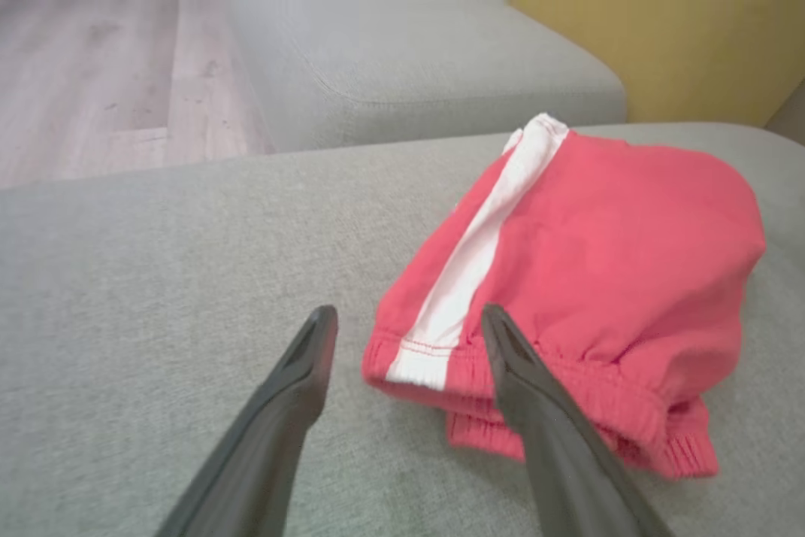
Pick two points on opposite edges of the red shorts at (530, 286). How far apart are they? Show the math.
True size: about 14.8 cm
Endpoints: (412, 259), (741, 335)
Size in pixels = sqrt((741 - 412)^2 + (335 - 259)^2) = 338 px
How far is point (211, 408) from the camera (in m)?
0.144
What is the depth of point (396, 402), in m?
0.154
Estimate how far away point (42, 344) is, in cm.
15.4
